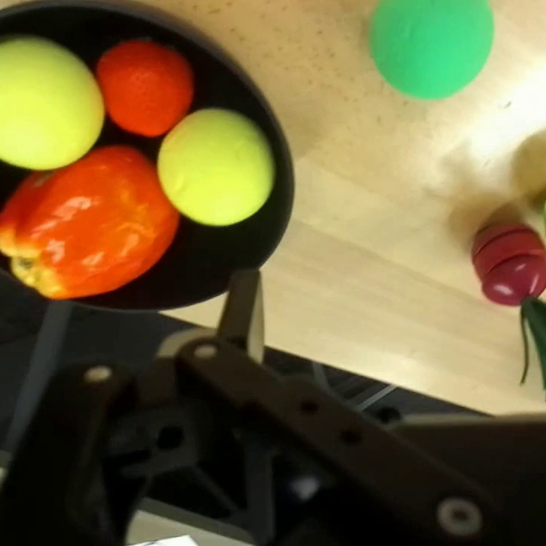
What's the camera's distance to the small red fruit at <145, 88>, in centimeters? 26.0 cm
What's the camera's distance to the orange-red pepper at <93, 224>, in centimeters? 27.6 cm
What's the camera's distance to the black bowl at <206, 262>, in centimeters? 34.1 cm
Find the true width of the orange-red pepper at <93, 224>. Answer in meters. 0.086 m
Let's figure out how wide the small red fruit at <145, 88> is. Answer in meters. 0.044 m
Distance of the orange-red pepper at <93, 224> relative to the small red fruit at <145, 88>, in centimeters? 7.1 cm
